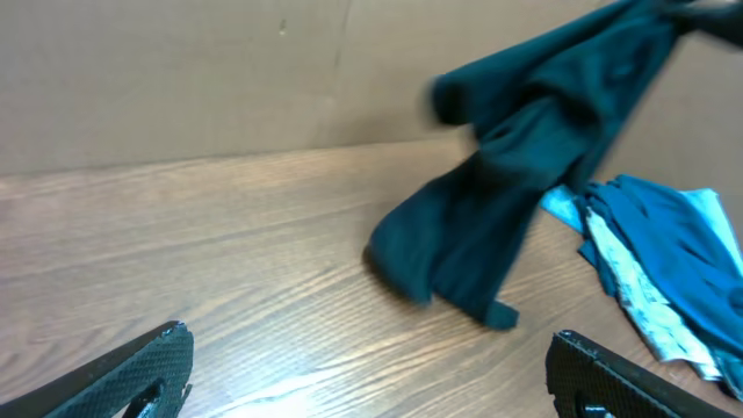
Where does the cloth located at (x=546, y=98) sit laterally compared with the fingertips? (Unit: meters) 0.18m to the right or so.
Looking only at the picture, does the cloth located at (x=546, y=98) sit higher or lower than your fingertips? The cloth located at (x=546, y=98) is higher in the picture.
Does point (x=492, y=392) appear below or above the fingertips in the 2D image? Point (x=492, y=392) appears below the fingertips in the 2D image.
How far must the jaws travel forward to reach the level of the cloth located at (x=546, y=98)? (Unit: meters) 0.33m ahead.
